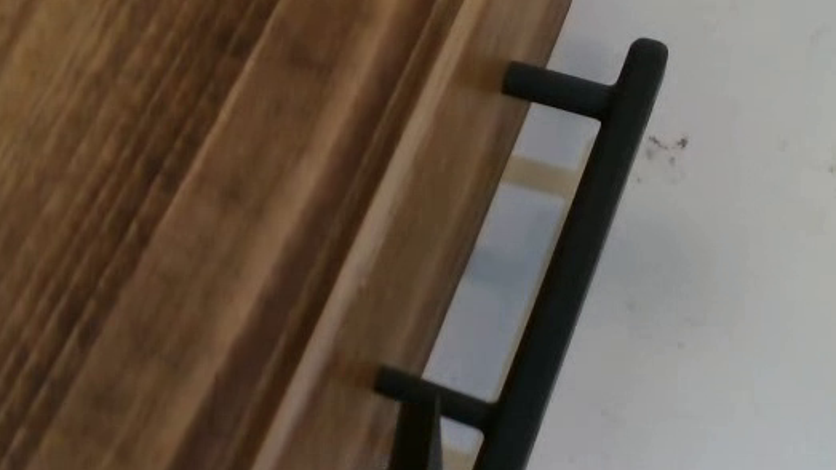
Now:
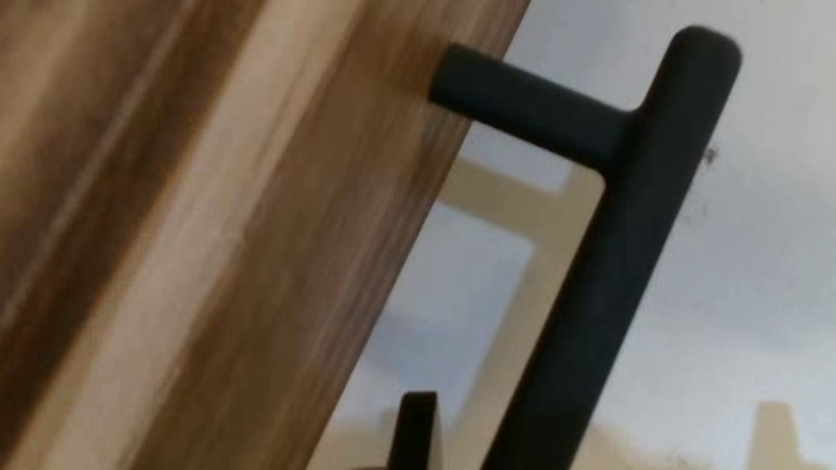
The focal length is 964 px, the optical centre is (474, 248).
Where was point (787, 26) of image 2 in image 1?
[716, 63]
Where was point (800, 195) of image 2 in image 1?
[735, 159]
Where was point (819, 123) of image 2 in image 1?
[742, 117]
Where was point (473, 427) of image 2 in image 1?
hidden
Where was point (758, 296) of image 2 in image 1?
[716, 220]
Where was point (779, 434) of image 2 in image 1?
[738, 298]
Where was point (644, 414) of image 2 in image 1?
[652, 296]
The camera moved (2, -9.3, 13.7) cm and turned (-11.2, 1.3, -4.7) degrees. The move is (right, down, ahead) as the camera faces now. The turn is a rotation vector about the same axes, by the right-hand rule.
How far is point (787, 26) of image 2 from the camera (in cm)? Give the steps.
Same point in image 1: (716, 63)
Lens distortion: small
Corrected for the turn = (716, 63) rotated by (11.2, -1.3, 4.7) degrees = (729, -119)
Shift in y = -119 - 26 = -145 px
Pixels from centre = -119 - 248 = -367 px
Depth = (focal length · move down - pixels from centre · move ahead) / shift = (964 · (-9.3) - (-367) · 13.7) / (-145) = (-8965.2 - (-5027.9)) / (-145) = -3937.3 / (-145) = 27.2 cm
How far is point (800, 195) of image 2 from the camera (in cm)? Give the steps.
Same point in image 1: (735, 159)
Lens distortion: small
Corrected for the turn = (735, 159) rotated by (11.2, -1.3, 4.7) degrees = (735, -14)
Shift in y = -14 - 195 = -209 px
Pixels from centre = -14 - 248 = -262 px
Depth = (focal length · move down - pixels from centre · move ahead) / shift = (964 · (-9.3) - (-262) · 13.7) / (-209) = (-8965.2 - (-3589.4)) / (-209) = -5375.8 / (-209) = 25.7 cm
